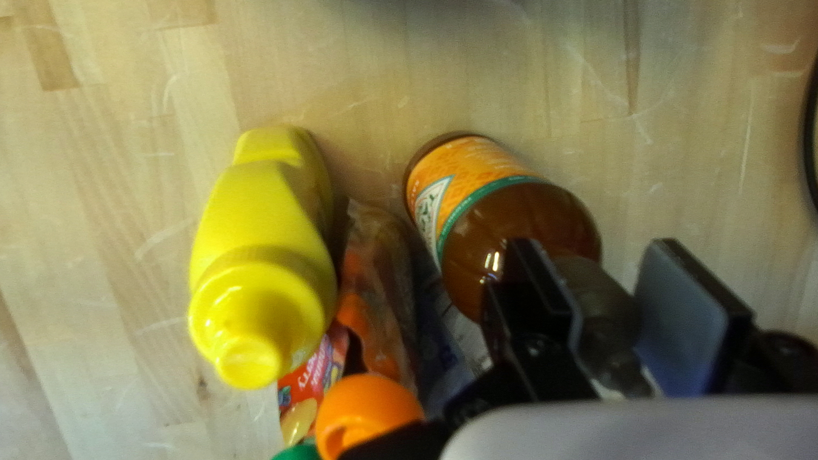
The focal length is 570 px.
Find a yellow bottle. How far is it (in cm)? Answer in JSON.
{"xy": [260, 312], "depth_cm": 15.7}
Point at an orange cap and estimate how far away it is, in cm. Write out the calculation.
Pixel: (369, 406)
Edge pixels: (316, 435), (403, 387)
Size in the image = √((403 − 316)² + (435 − 387)²) = 99 px
Real size ≈ 2.9 cm
Distance from the camera = focal length × real size / size in the image = 570 × 2.9 / 99 = 16.7 cm
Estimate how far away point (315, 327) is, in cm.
16.9
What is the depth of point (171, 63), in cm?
26.2
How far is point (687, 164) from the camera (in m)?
0.302
